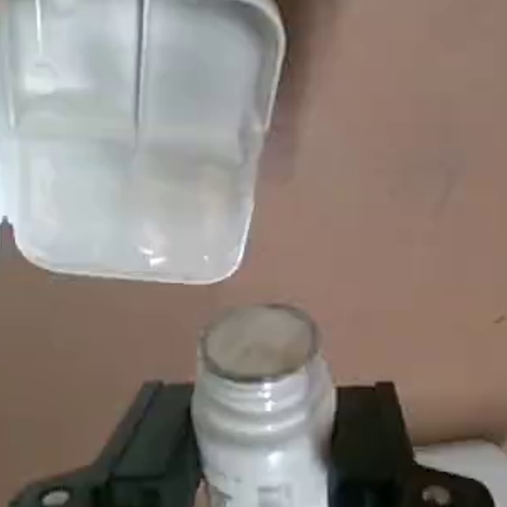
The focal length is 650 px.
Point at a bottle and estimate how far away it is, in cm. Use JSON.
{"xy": [265, 391], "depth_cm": 11.3}
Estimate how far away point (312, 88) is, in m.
0.21
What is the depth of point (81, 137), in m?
0.19
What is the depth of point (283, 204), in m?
0.25
